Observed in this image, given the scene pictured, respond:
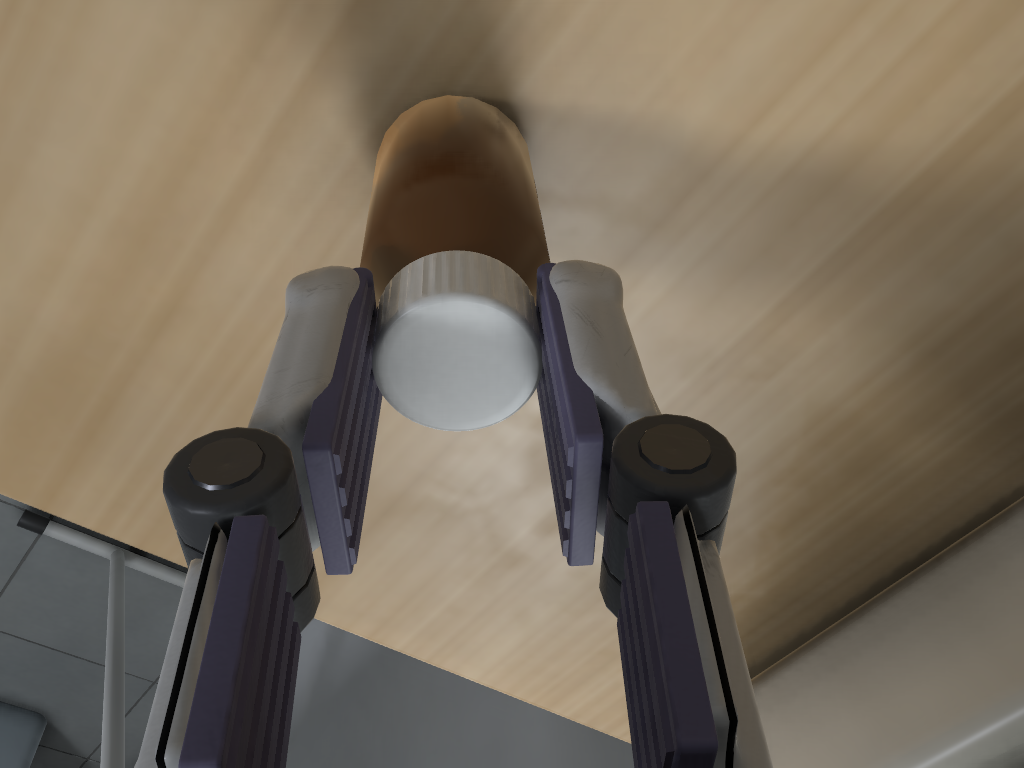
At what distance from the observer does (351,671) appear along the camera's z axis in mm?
1257

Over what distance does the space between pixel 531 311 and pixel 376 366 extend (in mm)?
26

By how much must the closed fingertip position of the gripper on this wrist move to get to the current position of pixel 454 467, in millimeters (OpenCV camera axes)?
(-8, 25, 118)

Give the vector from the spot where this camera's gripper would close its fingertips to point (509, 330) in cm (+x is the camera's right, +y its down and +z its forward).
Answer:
(0.8, -0.7, -0.3)

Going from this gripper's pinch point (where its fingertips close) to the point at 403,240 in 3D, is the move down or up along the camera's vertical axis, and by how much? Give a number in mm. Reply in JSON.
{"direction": "up", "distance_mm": 23}

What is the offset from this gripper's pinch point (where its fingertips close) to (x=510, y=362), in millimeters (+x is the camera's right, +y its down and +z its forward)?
(8, -3, 1)

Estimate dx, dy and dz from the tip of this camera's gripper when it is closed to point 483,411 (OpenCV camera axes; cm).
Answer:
(0.4, 0.5, 0.7)

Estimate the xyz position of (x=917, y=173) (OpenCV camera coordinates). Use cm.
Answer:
(9.6, -5.0, 20.6)

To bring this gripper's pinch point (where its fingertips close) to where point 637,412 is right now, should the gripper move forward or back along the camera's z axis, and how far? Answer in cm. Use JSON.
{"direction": "back", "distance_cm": 2.5}

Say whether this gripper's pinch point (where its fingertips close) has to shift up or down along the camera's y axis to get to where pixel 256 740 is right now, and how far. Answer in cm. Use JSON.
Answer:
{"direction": "down", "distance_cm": 3.5}

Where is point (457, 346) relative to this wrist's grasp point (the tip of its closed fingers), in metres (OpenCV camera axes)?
(0.000, -0.005, -0.001)

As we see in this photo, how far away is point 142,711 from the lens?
1.774 metres

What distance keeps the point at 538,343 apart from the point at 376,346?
0.99 inches

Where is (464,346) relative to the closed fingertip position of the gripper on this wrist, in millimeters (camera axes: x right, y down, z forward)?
(1, -5, -1)

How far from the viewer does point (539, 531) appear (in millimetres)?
273

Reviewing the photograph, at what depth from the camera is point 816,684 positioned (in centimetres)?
29.6

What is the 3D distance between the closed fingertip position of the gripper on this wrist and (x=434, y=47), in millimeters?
83

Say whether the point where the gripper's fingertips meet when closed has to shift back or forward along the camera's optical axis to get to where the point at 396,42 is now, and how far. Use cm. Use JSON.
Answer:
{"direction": "forward", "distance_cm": 4.5}

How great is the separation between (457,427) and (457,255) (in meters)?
0.028

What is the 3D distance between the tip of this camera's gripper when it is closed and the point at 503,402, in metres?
0.010
